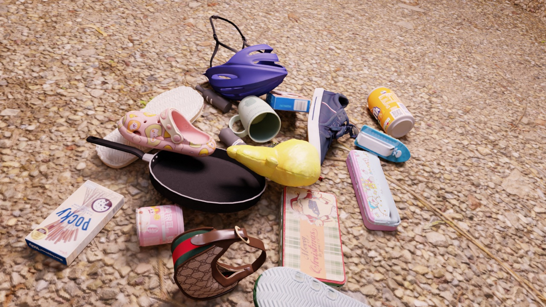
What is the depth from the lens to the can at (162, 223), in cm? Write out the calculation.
Edges: (136, 225), (184, 225)
True size across the view ≈ 8.3 cm
Apparent size = 184 - 136 = 48 px
Focal length ≈ 390 px
Distance = focal length * true size / apparent size = 390 * 8.3 / 48 = 67.4 cm
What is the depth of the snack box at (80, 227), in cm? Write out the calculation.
Edges: (44, 254), (109, 189)
True size across the view ≈ 16.0 cm
Apparent size = sqrt((109 - 44)^2 + (254 - 189)^2) = 92 px
Distance = focal length * true size / apparent size = 390 * 16.0 / 92 = 67.8 cm
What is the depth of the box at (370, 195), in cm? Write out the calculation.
Edges: (362, 150), (386, 231)
True size across the view ≈ 18.6 cm
Apparent size = sqrt((386 - 362)^2 + (231 - 150)^2) = 84 px
Distance = focal length * true size / apparent size = 390 * 18.6 / 84 = 86.4 cm
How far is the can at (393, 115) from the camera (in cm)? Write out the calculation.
Edges: (371, 90), (406, 133)
True size across the view ≈ 15.0 cm
Apparent size = sqrt((406 - 371)^2 + (133 - 90)^2) = 55 px
Distance = focal length * true size / apparent size = 390 * 15.0 / 55 = 106.4 cm
